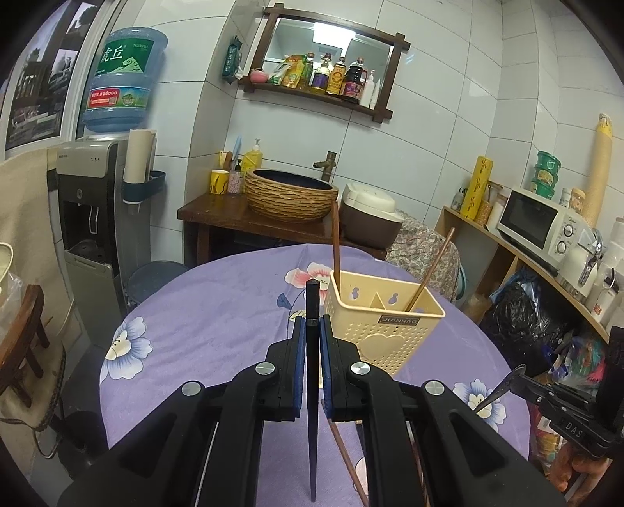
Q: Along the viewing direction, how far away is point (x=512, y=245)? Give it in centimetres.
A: It's roughly 77.9cm from the lens.
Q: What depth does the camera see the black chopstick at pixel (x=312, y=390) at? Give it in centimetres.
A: 11.4cm.
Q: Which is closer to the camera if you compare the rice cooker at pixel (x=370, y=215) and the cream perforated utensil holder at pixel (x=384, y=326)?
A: The cream perforated utensil holder is the nearer one.
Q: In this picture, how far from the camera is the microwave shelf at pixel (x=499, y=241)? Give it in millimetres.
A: Somewhere near 818mm.
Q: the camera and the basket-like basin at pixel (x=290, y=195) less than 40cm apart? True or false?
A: False.
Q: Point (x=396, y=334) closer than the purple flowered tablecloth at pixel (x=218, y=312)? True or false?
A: True.
